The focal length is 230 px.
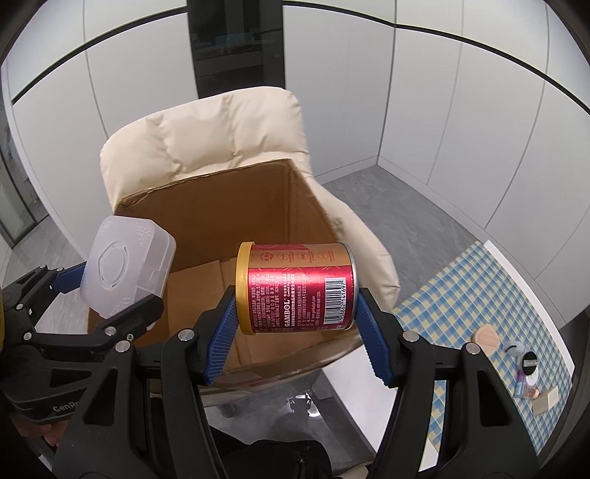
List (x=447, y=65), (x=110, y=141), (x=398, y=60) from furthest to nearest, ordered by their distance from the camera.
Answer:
(x=398, y=60)
(x=447, y=65)
(x=110, y=141)

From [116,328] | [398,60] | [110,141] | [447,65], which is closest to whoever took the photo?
[116,328]

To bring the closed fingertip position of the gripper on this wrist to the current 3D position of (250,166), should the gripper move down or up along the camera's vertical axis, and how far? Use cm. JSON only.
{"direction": "up", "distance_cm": 13.6}

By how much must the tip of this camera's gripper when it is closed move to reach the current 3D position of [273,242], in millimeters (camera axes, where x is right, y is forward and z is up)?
(-49, 347, 14)

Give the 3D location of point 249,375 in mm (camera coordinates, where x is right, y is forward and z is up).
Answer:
(-43, 178, -133)

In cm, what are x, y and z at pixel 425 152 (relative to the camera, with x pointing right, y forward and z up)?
(78.3, 115.0, 47.9)

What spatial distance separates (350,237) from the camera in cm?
38.7

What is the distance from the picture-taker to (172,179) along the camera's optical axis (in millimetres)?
477

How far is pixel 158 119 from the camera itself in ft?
1.351

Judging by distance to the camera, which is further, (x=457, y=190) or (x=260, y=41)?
(x=457, y=190)

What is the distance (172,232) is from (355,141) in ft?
4.052

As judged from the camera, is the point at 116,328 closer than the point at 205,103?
Yes

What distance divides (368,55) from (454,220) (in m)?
1.075

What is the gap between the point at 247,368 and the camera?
14.8cm

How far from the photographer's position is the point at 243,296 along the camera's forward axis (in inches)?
3.93

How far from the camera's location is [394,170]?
1.423m

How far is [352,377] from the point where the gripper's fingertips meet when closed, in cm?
24.7

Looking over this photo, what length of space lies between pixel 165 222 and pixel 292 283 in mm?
332

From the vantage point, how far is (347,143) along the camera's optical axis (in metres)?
1.264

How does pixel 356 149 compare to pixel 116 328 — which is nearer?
pixel 116 328

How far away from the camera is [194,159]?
18.82 inches

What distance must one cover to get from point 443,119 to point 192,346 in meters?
1.376

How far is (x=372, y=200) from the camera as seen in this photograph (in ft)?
4.165

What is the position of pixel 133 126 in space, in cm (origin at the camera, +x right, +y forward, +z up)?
(-37.5, 38.4, 24.4)

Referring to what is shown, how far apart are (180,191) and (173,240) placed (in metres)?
0.207

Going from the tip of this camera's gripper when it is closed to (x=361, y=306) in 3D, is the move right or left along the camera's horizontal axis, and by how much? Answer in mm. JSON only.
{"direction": "right", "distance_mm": 29}

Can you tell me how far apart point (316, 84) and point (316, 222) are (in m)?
0.904
